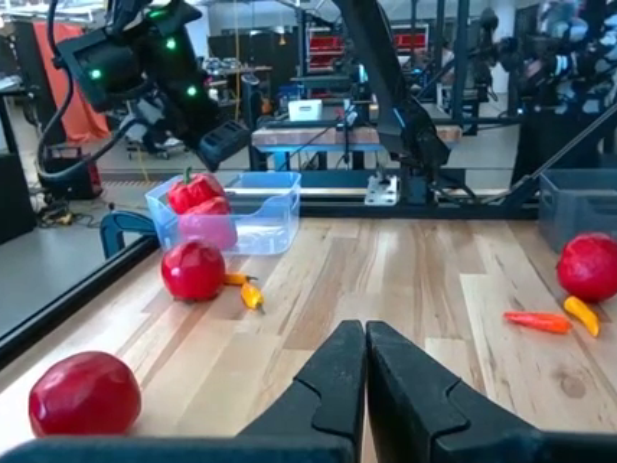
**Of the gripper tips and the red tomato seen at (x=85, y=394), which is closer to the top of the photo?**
the gripper tips

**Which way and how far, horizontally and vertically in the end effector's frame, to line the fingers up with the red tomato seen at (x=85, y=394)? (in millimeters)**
left 160 mm, down 121 mm

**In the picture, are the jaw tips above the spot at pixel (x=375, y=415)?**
yes

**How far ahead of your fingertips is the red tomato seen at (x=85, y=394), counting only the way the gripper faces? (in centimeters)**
14.8 cm

